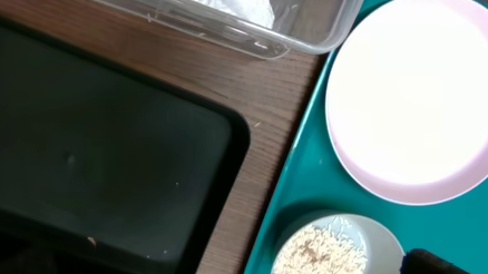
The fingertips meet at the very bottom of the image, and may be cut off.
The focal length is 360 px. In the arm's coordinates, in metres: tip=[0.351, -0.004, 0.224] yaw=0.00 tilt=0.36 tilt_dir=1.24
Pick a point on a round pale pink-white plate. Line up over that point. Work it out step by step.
Round pale pink-white plate: at (425, 98)
Where the gripper would land: (198, 141)
Error right in the image ≈ 0.208 m
Error up in the image ≈ 0.040 m
Image right, in the arm's axes = (cos(yaw), sin(yaw)) = (cos(0.00), sin(0.00)) = (1.000, 0.000)
Image up, in the arm's axes = (-sin(yaw), cos(yaw)) = (0.000, 1.000)
Move = error right * image right + error up * image up = 0.208 * (1.000, 0.000) + 0.040 * (0.000, 1.000) = (0.208, 0.040) m
Goal = tip + move = (0.351, -0.004) + (0.208, 0.040) = (0.559, 0.036) m
Length of the move = sqrt(0.208^2 + 0.040^2) = 0.212 m
Already lined up (within 0.02 m)? 0.212 >= 0.02, so no
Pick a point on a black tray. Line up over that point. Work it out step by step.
Black tray: at (48, 150)
Where the gripper would land: (198, 141)
Error right in the image ≈ -0.129 m
Error up in the image ≈ -0.007 m
Image right, in the arm's axes = (cos(yaw), sin(yaw)) = (cos(0.00), sin(0.00)) = (1.000, 0.000)
Image up, in the arm's axes = (-sin(yaw), cos(yaw)) = (0.000, 1.000)
Move = error right * image right + error up * image up = -0.129 * (1.000, 0.000) + (-0.007) * (0.000, 1.000) = (-0.129, -0.007) m
Goal = tip + move = (0.351, -0.004) + (-0.129, -0.007) = (0.222, -0.011) m
Length of the move = sqrt((-0.129)^2 + (-0.007)^2) = 0.129 m
Already lined up (within 0.02 m)? 0.129 >= 0.02, so no
